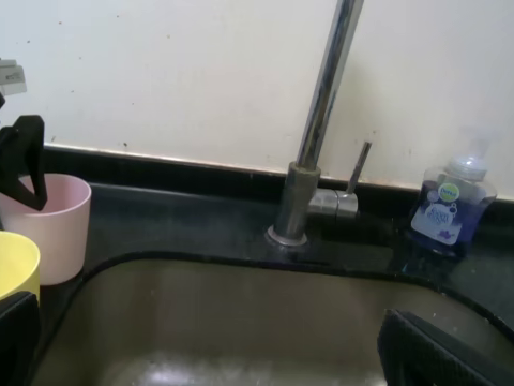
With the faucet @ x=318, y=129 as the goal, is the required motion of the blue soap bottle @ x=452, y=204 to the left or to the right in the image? left
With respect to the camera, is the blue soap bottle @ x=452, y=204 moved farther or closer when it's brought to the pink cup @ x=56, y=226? closer
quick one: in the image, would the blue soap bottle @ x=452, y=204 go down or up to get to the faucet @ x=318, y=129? up
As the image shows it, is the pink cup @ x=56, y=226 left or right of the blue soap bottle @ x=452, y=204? left
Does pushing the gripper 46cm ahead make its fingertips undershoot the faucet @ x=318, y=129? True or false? False
